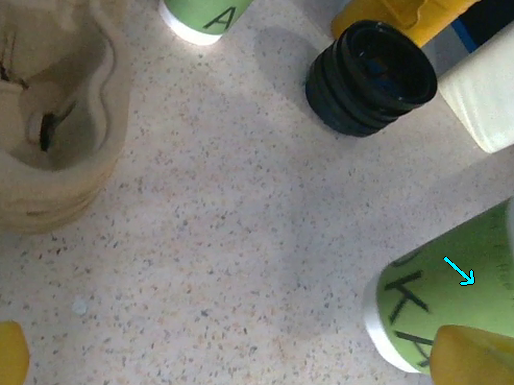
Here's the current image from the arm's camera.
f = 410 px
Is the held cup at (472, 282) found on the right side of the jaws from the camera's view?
Yes
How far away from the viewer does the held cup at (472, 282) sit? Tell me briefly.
I'd estimate 6.7 inches.
